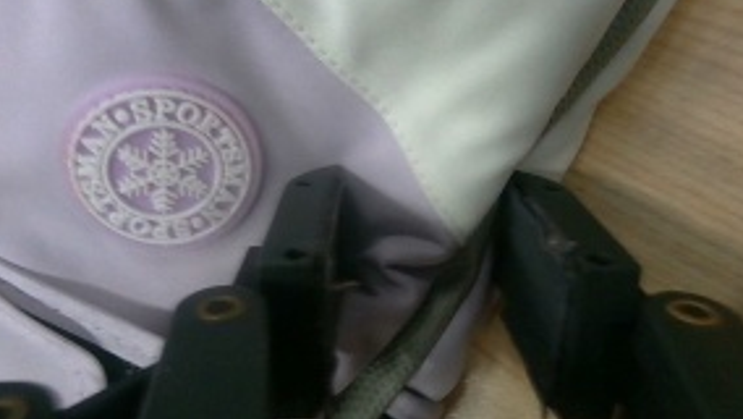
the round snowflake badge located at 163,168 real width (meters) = 0.036
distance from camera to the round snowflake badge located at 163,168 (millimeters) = 103
